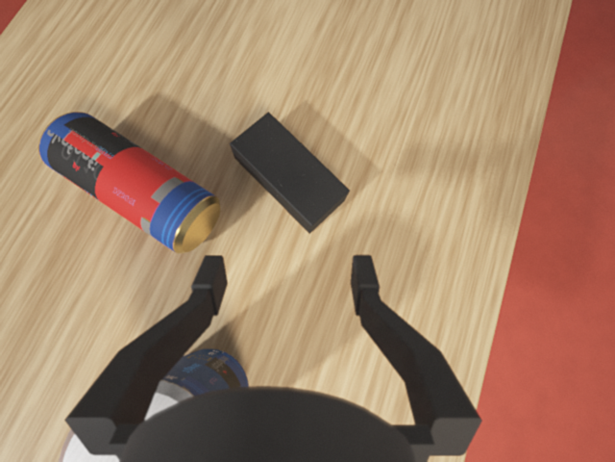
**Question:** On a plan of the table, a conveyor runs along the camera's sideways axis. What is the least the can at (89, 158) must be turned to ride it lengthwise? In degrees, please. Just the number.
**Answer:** 33

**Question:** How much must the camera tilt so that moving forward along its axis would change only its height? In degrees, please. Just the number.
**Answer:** 14

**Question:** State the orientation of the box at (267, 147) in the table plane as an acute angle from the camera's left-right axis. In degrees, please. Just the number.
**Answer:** 46

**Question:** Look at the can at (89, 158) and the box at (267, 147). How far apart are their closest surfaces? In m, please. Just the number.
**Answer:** 0.04

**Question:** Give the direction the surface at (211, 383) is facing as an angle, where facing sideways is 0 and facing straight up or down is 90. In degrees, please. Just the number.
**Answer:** 0

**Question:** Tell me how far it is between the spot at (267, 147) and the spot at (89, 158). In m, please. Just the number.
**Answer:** 0.13

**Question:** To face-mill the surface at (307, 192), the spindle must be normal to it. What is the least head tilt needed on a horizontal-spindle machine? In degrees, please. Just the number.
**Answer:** 90

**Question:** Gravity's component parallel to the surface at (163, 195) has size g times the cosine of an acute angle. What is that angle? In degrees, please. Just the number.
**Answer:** 85

